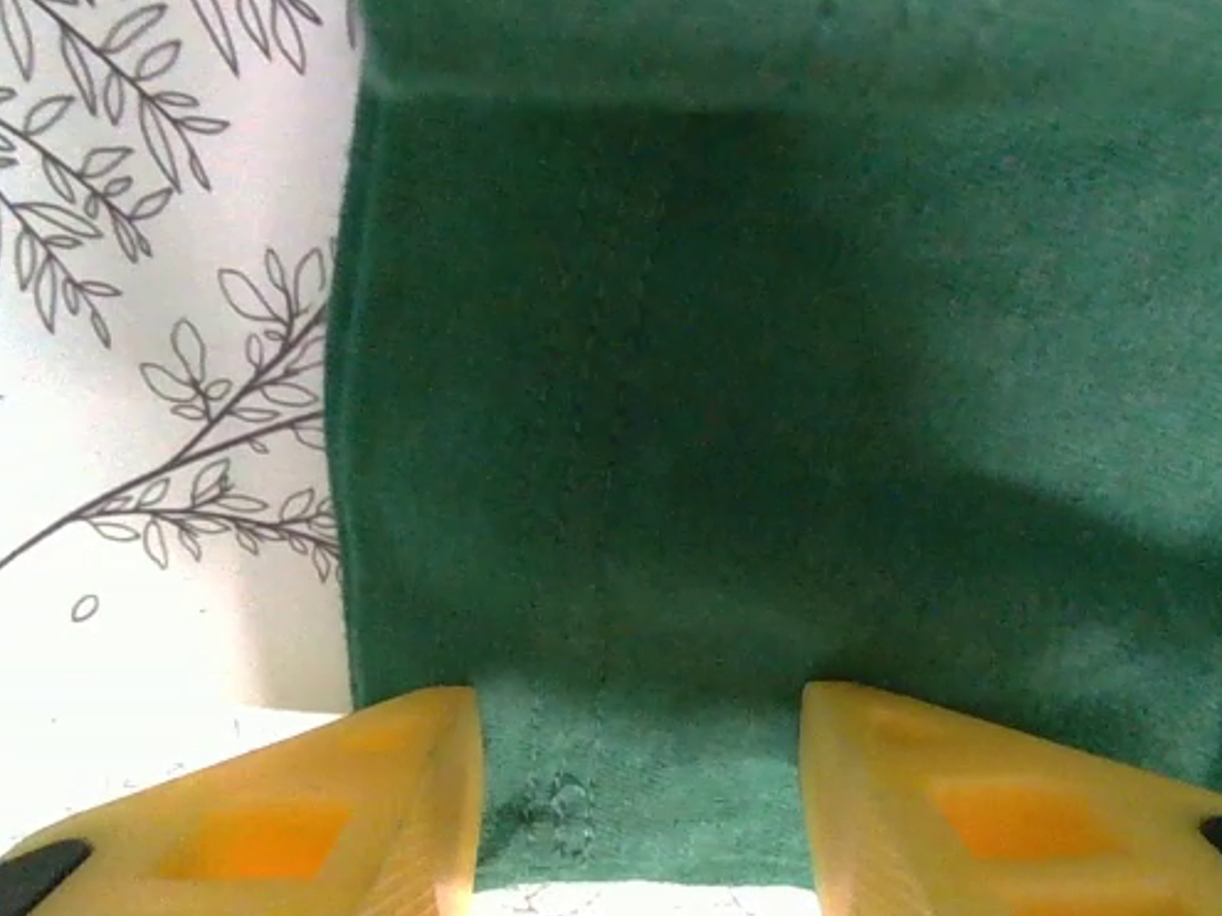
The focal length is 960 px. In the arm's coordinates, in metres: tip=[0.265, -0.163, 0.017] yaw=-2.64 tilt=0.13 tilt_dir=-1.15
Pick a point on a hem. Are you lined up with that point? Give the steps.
Hem: at (566, 769)
Where the gripper would land: (641, 712)
Offset right in the picture ≈ -0.007 m
Offset up in the picture ≈ -0.009 m
Picture right, in the arm's axes = (cos(yaw), sin(yaw)) = (cos(-2.64), sin(-2.64)) = (-0.877, -0.481)
Picture up, in the arm's axes = (-sin(yaw), cos(yaw)) = (0.481, -0.877)
Move = offset right × picture right + offset up × picture up = -0.007 × (-0.877, -0.481) + (-0.009) × (0.481, -0.877) = (0.002, 0.011) m
Target = tip + move = (0.265, -0.163) + (0.002, 0.011) = (0.267, -0.152) m
Length of the move = √(0.002² + 0.011²) = 0.011 m
Lined up (within 0.02 m)? 0.011 < 0.02, so yes
